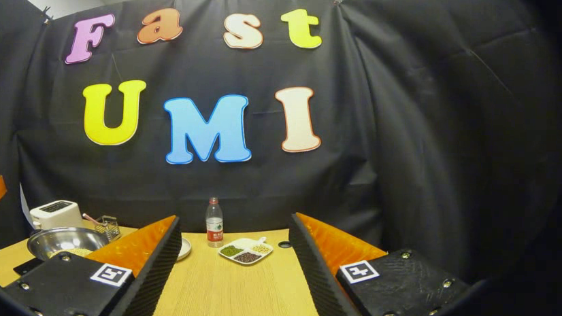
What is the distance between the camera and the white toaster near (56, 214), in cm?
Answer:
42.6 cm
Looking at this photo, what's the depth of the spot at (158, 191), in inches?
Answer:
31.4 in
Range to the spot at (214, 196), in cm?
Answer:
85.1 cm
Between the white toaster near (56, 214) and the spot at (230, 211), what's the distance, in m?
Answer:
0.705 m
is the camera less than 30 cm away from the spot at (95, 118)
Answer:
no
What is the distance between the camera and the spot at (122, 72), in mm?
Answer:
705 mm
